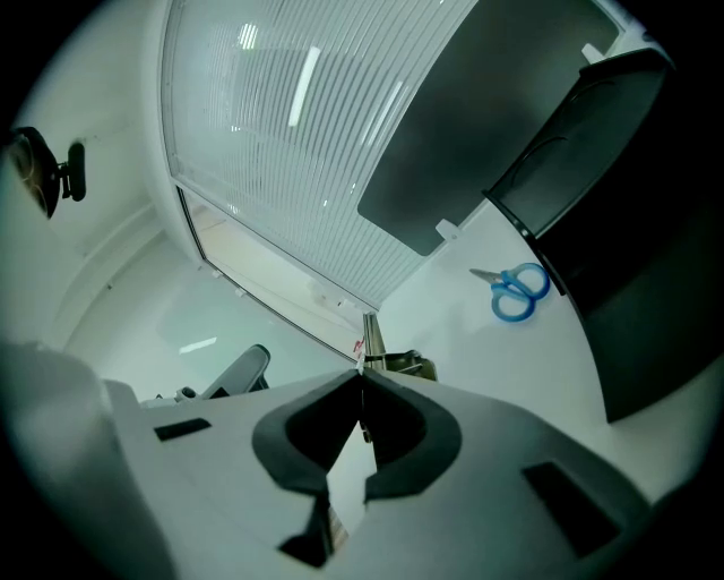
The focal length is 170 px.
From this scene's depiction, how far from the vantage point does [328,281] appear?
29.57 inches

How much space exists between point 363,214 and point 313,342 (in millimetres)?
1300

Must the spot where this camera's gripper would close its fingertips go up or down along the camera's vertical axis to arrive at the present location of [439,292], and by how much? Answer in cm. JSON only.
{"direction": "up", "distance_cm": 4.0}

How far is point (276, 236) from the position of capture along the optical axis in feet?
2.269

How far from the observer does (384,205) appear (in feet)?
1.313

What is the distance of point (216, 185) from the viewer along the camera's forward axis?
0.610 meters

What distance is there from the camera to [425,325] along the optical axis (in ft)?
1.005

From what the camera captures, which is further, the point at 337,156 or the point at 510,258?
the point at 337,156

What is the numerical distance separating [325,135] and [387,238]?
0.340 m

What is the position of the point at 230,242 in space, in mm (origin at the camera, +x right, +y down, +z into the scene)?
(-1575, -522, 1733)

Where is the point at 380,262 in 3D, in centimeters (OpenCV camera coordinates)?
(6.8, -8.1, 57.3)

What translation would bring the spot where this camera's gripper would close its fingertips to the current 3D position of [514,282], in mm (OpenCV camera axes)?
(178, -57, 46)

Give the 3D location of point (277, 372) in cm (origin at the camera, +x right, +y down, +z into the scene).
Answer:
(-68.6, 71.2, 124.3)

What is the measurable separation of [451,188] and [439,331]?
0.296 m

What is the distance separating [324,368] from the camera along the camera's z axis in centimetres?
137.6

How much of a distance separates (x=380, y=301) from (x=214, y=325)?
1476 millimetres

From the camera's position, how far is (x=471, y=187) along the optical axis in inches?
11.50

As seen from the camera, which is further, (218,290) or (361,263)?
(218,290)

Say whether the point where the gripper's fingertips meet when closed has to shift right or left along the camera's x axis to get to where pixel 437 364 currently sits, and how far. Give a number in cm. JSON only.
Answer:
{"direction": "right", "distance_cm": 11.6}

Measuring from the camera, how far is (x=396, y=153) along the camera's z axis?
305mm

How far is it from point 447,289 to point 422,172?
0.252 m

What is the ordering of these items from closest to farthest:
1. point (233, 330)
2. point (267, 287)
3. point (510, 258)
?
1. point (510, 258)
2. point (233, 330)
3. point (267, 287)

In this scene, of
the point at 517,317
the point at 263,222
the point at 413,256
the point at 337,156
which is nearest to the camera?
the point at 517,317

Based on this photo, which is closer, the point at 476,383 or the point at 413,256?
the point at 476,383

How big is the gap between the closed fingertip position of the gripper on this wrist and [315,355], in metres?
1.462

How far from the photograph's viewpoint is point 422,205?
0.365m

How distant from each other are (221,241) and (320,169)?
2008mm
